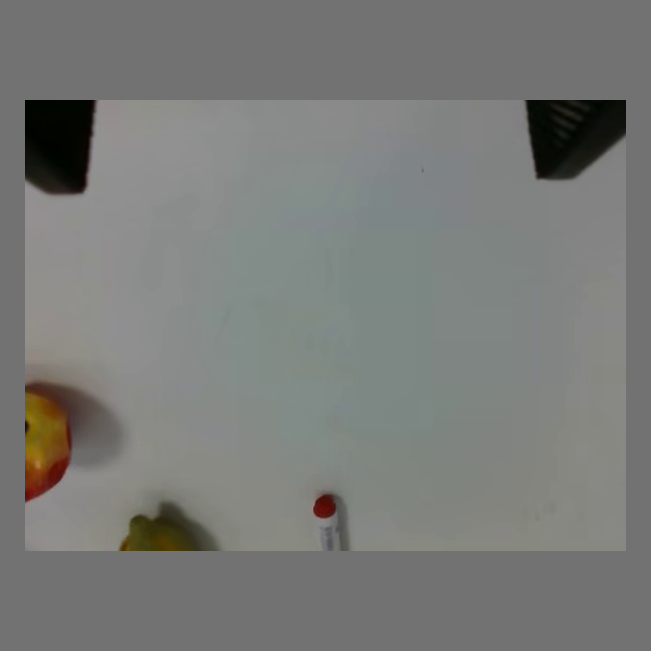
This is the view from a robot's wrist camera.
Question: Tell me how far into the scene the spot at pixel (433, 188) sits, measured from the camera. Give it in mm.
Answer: 388 mm

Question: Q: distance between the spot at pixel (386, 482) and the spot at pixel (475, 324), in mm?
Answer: 142 mm

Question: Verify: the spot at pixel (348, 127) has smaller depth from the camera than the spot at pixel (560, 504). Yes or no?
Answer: yes

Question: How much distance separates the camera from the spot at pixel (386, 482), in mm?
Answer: 509 mm

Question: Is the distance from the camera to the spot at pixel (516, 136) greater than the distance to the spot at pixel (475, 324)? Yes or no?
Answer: no

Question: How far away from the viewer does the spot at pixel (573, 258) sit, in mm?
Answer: 402 mm

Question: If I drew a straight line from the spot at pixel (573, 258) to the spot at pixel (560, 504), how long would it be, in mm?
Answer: 191 mm

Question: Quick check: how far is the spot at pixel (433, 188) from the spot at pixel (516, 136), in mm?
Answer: 49 mm

